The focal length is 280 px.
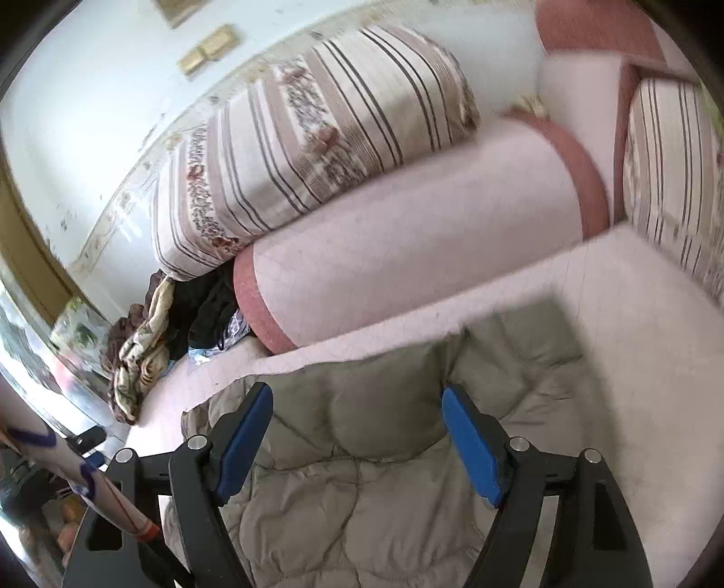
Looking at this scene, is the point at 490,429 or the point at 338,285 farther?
the point at 338,285

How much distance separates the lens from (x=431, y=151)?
439mm

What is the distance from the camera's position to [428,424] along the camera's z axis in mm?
282

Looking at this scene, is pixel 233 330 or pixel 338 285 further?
pixel 233 330

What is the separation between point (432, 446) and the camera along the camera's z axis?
10.78 inches

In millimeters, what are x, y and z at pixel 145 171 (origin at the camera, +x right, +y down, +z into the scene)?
(-657, -435, 584)

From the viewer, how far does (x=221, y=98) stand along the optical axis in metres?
0.49

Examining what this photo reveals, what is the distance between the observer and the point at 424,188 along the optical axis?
1.402 ft

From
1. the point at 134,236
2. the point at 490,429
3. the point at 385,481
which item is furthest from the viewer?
the point at 134,236

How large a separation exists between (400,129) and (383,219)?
0.16m

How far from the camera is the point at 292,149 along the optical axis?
410 mm

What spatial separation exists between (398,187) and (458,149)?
0.14m

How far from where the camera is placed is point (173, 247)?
51.4cm

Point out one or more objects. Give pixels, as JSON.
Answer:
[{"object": "seat", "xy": [633, 362]}]

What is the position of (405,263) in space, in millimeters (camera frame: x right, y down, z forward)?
(80, -80, 455)

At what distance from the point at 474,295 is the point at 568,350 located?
19.3cm

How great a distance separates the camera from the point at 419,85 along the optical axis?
32.7 cm

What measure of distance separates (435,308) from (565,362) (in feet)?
0.78
